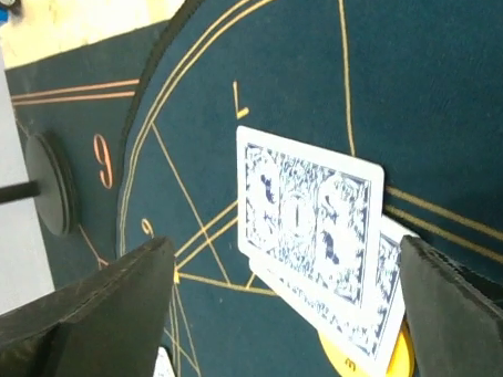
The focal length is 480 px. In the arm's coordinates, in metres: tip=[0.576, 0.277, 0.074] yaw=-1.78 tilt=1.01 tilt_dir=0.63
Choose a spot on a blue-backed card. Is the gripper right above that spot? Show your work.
Blue-backed card: pixel (309, 188)
Where the gripper would land: (369, 246)
Offset right in the image ≈ -0.031 m
Offset up in the image ≈ 0.016 m
Image right, in the arm's axes = (cos(yaw), sin(yaw)) = (cos(-1.78), sin(-1.78)) = (-0.208, -0.978)
Image up, in the arm's axes = (-sin(yaw), cos(yaw)) = (0.978, -0.208)
Move = offset right × image right + offset up × image up = -0.031 × (-0.208, -0.978) + 0.016 × (0.978, -0.208) = (0.022, 0.027) m
New position = tip + move = (0.576, 0.277) + (0.022, 0.027) = (0.598, 0.304) m
Length of the move = √(0.022² + 0.027²) = 0.035 m
Lined up (within 0.02 m)? 0.035 ≥ 0.02, so no
